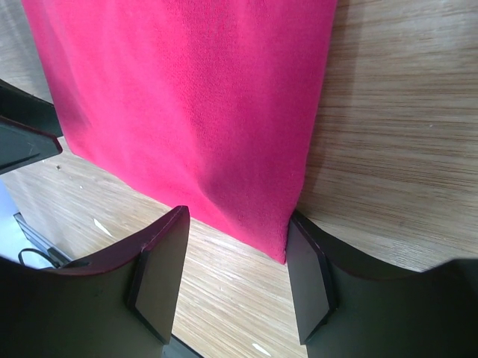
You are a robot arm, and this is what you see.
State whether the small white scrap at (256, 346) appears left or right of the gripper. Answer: right
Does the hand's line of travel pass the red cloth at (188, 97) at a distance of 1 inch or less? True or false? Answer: false
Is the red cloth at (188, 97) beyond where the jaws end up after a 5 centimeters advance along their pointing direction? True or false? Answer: false
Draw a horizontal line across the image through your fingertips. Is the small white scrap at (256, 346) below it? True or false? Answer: true
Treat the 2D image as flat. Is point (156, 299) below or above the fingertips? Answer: below
